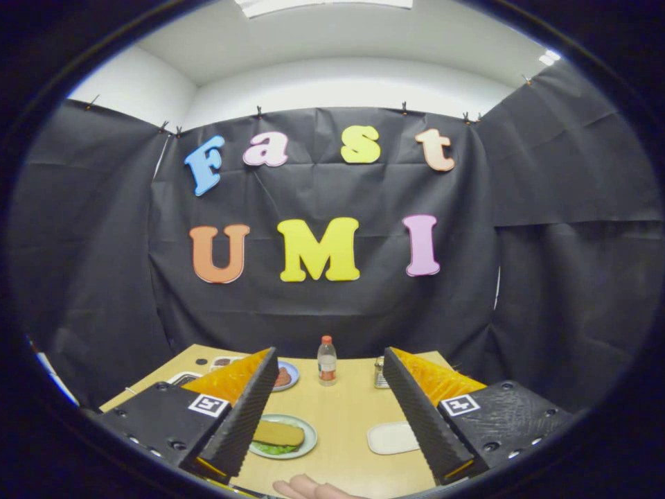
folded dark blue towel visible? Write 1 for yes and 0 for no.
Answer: 0
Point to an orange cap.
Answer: x=326, y=339
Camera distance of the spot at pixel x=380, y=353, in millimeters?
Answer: 962
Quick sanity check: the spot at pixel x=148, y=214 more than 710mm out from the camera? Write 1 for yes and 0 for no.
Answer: 1
